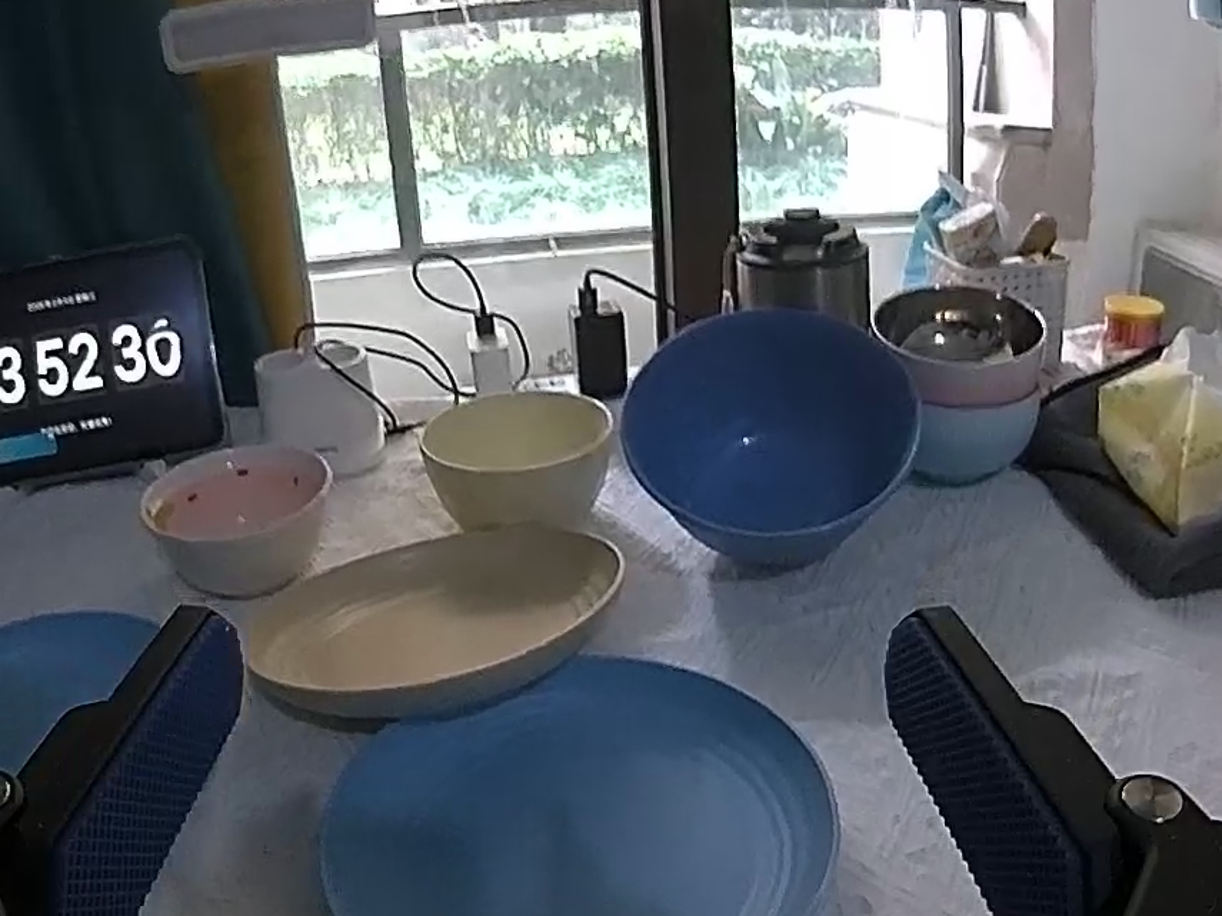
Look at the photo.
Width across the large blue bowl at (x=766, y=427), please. 15.6 cm
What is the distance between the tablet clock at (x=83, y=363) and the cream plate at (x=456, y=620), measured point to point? 38.8 cm
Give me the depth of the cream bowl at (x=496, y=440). 57.9 cm
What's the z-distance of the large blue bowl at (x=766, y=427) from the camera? 52.7 cm
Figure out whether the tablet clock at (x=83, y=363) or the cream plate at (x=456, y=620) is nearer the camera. The cream plate
